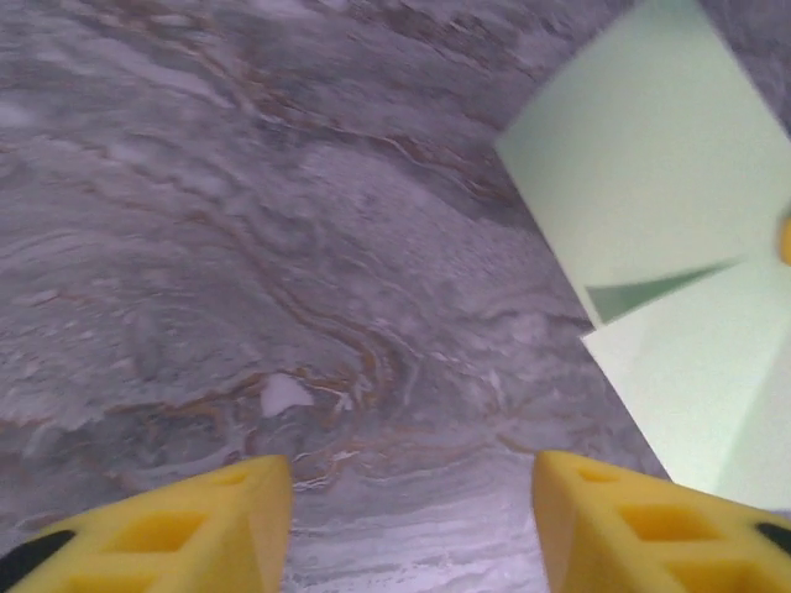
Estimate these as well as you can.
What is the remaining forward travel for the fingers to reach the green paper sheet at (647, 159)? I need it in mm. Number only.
140
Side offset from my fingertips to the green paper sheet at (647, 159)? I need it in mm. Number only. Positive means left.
-100
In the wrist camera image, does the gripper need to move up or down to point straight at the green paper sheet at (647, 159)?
up
